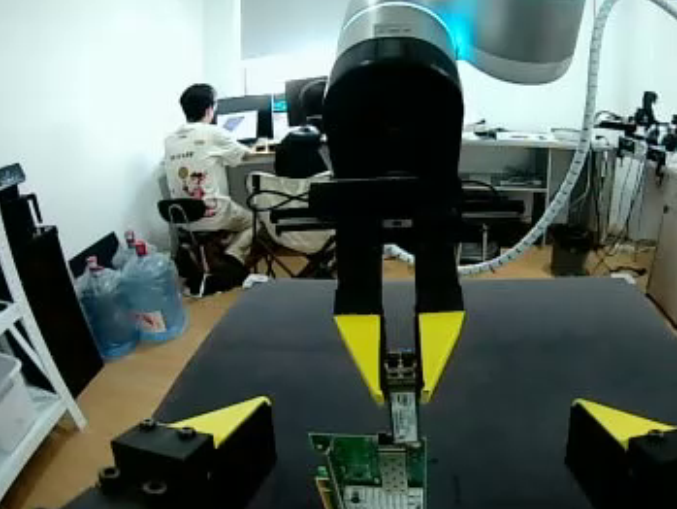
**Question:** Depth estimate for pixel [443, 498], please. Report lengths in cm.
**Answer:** about 30.2 centimetres

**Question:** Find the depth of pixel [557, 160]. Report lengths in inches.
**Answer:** about 93.5 inches

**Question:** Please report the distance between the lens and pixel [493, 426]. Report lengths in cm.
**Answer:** about 36.9 centimetres

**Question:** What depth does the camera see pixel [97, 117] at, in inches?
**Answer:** about 81.8 inches

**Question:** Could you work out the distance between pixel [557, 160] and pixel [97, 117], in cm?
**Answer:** about 295.3 centimetres

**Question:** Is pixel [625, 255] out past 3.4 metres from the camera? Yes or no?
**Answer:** no

